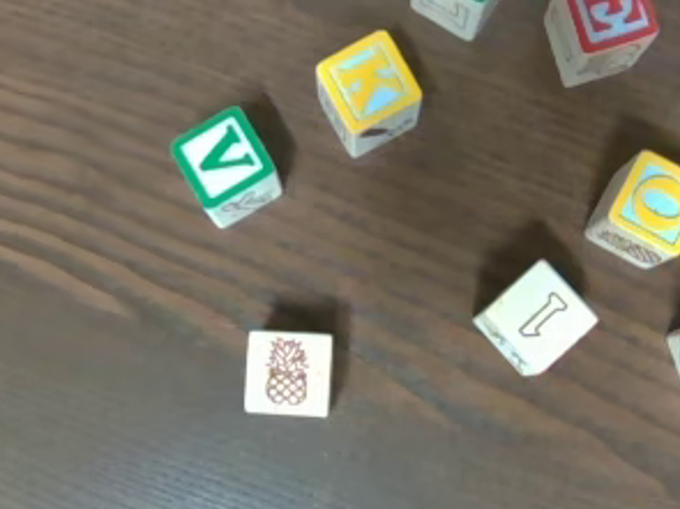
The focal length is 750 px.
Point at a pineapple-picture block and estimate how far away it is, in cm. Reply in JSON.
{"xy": [291, 358], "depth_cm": 27.0}
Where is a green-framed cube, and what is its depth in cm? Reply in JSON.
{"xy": [224, 160], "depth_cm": 27.4}
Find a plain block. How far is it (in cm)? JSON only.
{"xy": [535, 321], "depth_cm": 26.6}
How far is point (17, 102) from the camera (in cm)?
31.1
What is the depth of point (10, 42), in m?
0.312
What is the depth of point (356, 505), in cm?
29.7
